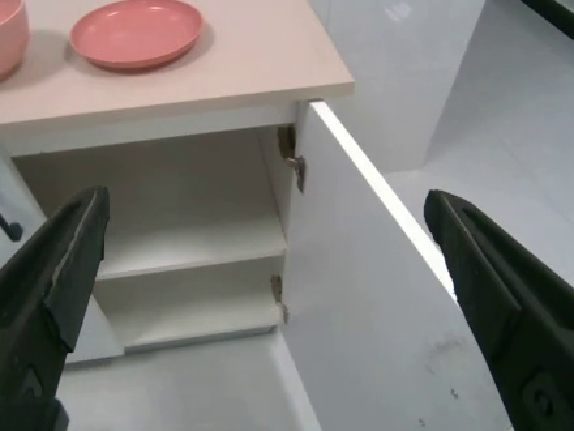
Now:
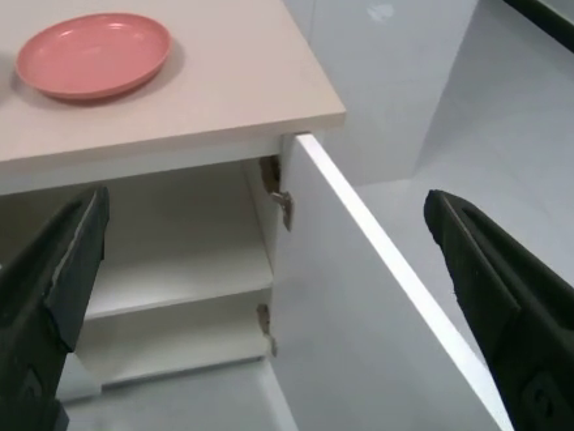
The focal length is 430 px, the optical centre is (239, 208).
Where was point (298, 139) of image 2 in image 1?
[311, 105]
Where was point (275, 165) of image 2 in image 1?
[291, 134]
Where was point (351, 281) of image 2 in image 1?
[356, 229]
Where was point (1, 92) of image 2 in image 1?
[57, 62]
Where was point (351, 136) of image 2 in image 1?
[363, 125]
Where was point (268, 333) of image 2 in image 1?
[280, 302]
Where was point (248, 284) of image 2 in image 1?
[263, 250]
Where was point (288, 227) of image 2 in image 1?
[302, 190]
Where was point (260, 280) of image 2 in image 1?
[274, 246]
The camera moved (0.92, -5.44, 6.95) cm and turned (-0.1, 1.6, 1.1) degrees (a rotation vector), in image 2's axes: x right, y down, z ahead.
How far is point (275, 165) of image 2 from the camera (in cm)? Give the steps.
In image 1: (291, 134)
Lens distortion: small
With the camera's turn undone = (291, 134) rotated by (0.1, -1.6, -1.1) degrees = (277, 133)
Parallax in y = 133 - 165 = -32 px
Pixels from centre = 133 - 208 = -75 px
Depth = (focal length × move down - pixels from centre × move ahead) / parallax = (430 × (-5.44) - (-75) × 6.95) / (-32) = (-2339.2 - (-521.25)) / (-32) = -1817.95 / (-32) = 56.8 cm
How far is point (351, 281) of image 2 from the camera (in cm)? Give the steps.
In image 1: (356, 229)
Lens distortion: small
With the camera's turn undone = (356, 229) rotated by (0.1, -1.6, -1.1) degrees = (344, 226)
Parallax in y = 226 - 281 = -55 px
Pixels from centre = 226 - 208 = 18 px
Depth = (focal length × move down - pixels from centre × move ahead) / parallax = (430 × (-5.44) - 18 × 6.95) / (-55) = (-2339.2 - 125.1) / (-55) = -2464.3 / (-55) = 44.8 cm
